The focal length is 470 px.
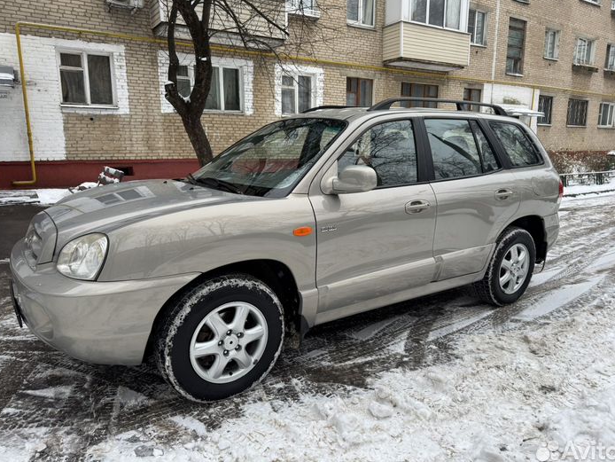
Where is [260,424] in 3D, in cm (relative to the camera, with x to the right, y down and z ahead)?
(-26, 107, 258)

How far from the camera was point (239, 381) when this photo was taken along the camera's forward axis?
9.21ft

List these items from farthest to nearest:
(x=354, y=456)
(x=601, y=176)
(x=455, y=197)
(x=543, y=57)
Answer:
(x=543, y=57) > (x=601, y=176) > (x=455, y=197) > (x=354, y=456)

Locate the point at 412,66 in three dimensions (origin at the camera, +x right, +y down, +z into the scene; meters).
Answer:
(3.48, -5.43, 15.48)

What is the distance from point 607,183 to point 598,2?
42.0ft

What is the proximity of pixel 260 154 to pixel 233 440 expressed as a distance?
2020 millimetres

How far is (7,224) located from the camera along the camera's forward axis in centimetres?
764

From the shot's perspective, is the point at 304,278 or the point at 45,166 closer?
the point at 304,278

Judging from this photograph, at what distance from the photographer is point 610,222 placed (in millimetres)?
8630

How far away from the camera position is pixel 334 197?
3.06 metres

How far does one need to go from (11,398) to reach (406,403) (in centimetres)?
236

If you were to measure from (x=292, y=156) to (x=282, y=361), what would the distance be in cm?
146

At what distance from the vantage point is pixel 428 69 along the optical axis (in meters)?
16.0

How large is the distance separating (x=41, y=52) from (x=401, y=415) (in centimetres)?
1100

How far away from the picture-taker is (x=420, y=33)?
14.7 m

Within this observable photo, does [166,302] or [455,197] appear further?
[455,197]

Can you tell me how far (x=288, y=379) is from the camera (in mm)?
3069

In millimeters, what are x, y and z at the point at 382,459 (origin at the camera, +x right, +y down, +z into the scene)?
(370, 1129, 2294)

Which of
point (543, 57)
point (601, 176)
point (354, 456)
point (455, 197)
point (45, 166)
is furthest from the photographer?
point (543, 57)

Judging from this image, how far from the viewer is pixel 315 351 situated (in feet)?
11.4

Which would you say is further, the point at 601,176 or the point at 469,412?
the point at 601,176

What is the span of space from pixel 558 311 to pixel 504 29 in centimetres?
1719

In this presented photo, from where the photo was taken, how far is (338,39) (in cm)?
1413
